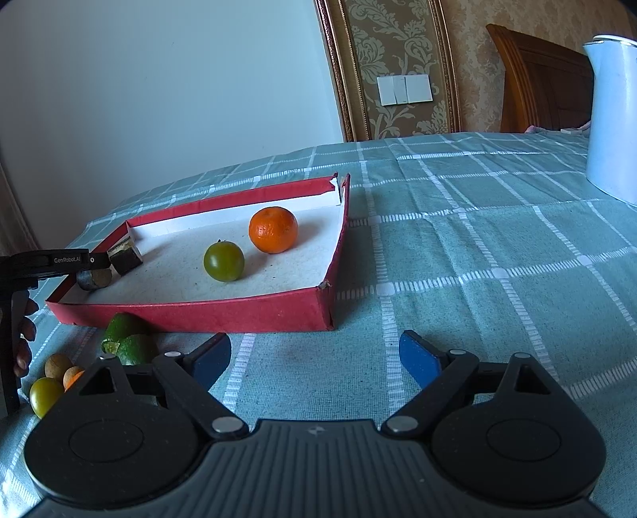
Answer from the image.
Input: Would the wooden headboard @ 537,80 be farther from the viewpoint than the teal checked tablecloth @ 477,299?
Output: yes
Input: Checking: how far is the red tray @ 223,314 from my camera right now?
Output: 18.1 centimeters
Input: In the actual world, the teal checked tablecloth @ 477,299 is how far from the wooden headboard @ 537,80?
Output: 114.0 centimeters
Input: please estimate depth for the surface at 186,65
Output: 67.6 centimeters
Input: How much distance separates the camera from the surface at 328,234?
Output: 28.2 centimeters
